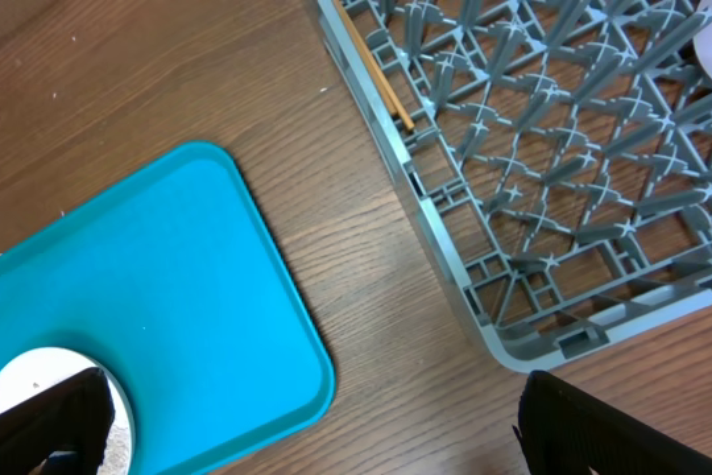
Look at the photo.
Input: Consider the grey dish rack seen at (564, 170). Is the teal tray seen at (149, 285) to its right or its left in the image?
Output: left
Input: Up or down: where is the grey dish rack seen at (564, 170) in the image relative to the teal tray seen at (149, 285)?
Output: up
